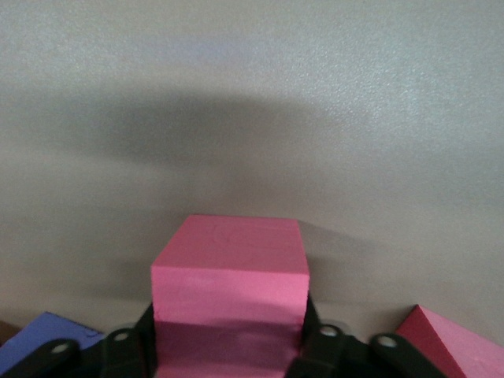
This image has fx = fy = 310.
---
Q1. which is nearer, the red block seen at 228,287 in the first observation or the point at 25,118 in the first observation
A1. the red block seen at 228,287 in the first observation

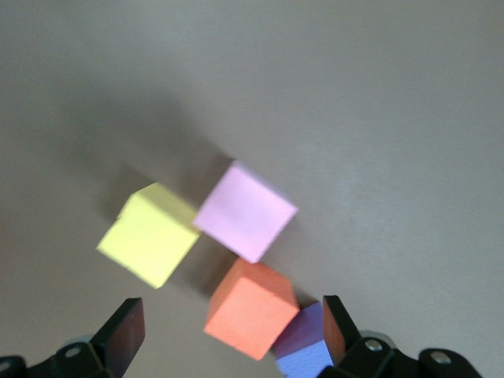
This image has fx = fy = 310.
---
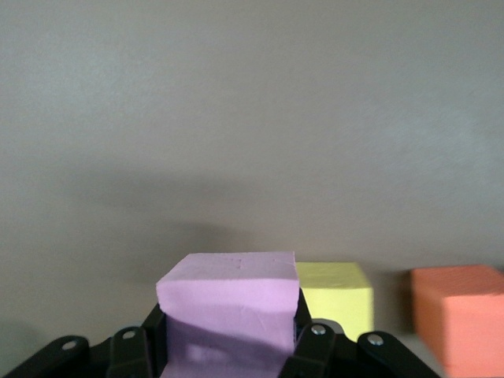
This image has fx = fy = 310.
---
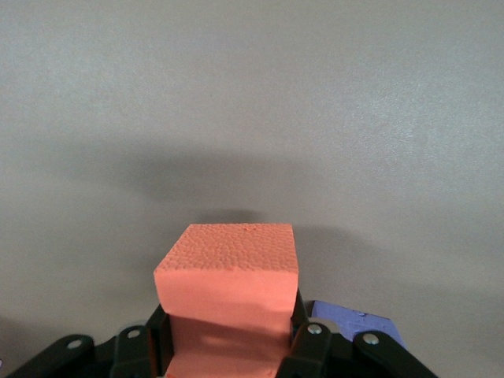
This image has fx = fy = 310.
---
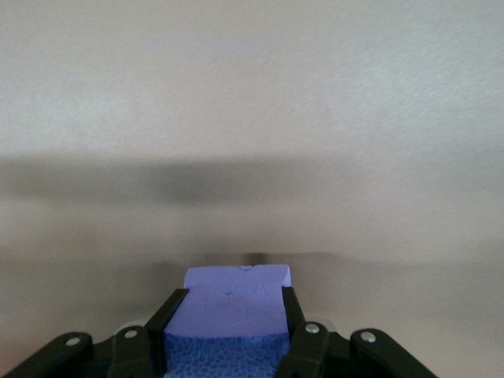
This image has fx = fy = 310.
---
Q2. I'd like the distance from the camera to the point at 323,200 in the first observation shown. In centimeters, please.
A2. 15.9 centimeters

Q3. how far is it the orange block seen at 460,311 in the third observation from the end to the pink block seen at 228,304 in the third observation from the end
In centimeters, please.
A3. 18.8 centimeters

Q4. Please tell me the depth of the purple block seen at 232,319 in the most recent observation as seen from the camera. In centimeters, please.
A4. 12.6 centimeters

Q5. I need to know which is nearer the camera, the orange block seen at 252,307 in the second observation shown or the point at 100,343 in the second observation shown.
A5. the point at 100,343 in the second observation shown

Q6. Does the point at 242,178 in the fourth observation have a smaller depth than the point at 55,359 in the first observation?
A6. no

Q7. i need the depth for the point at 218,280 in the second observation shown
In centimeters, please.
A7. 32.1 centimeters

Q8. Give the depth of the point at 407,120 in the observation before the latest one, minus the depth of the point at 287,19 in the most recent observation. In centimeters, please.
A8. 2.7 centimeters

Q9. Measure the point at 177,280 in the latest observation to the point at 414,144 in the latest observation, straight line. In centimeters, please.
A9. 18.0 centimeters

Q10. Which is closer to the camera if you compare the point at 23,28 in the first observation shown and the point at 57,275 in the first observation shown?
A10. the point at 23,28 in the first observation shown

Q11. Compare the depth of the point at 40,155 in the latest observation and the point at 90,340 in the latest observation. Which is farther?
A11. the point at 40,155 in the latest observation

